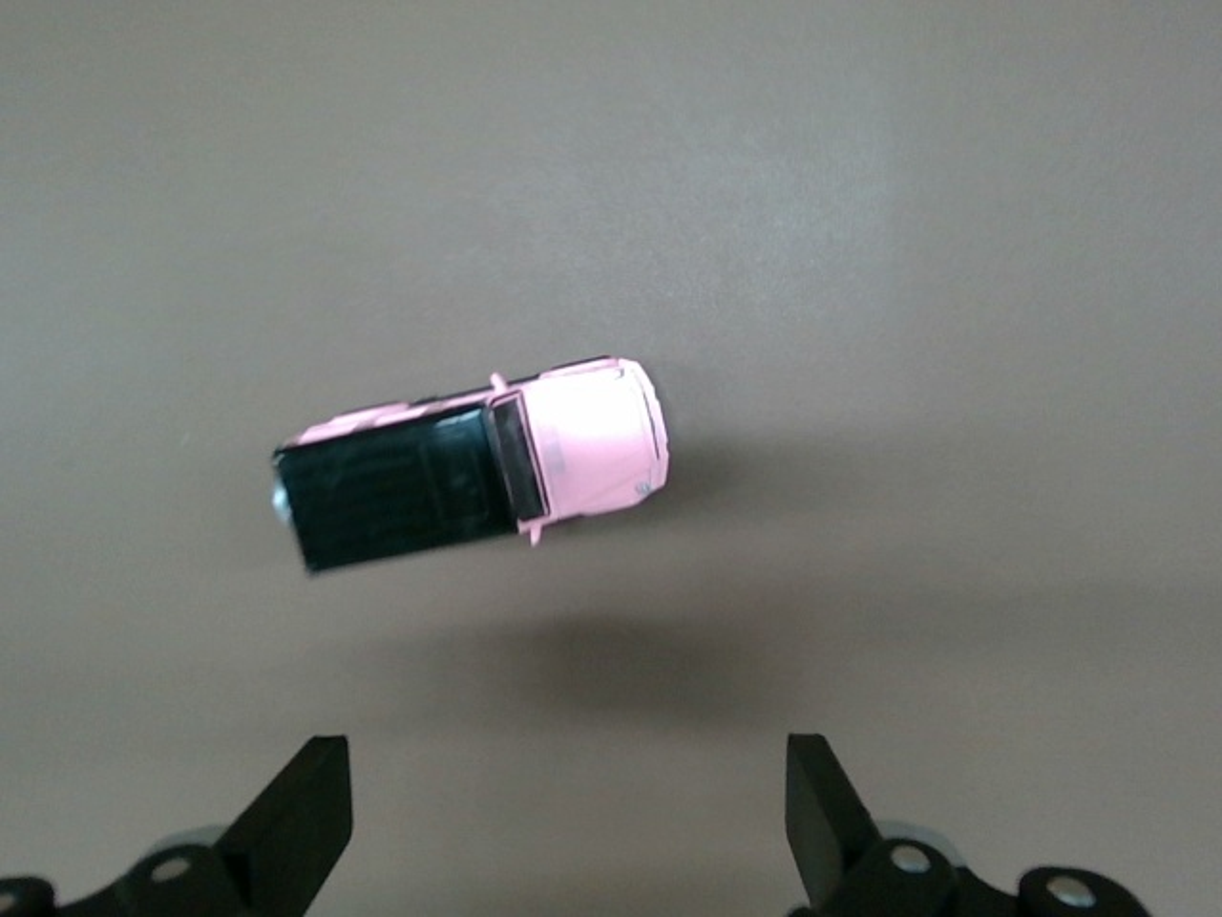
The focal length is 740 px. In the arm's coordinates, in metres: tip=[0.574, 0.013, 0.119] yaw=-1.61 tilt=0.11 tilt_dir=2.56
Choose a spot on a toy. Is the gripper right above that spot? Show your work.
Toy: pixel (548, 447)
Where the gripper would land: (607, 574)
Offset right in the picture ≈ -0.016 m
Offset up in the picture ≈ 0.054 m
Picture right, in the arm's axes = (cos(yaw), sin(yaw)) = (cos(-1.61), sin(-1.61)) = (-0.039, -0.999)
Picture up, in the arm's axes = (-sin(yaw), cos(yaw)) = (0.999, -0.039)
Move = offset right * picture right + offset up * picture up = -0.016 * (-0.039, -0.999) + 0.054 * (0.999, -0.039) = (0.055, 0.014) m
Target = tip + move = (0.574, 0.013) + (0.055, 0.014) = (0.629, 0.027) m
Distance to move = sqrt(0.055^2 + 0.014^2) = 0.057 m
Lined up (within 0.02 m)? 0.057 >= 0.02, so no
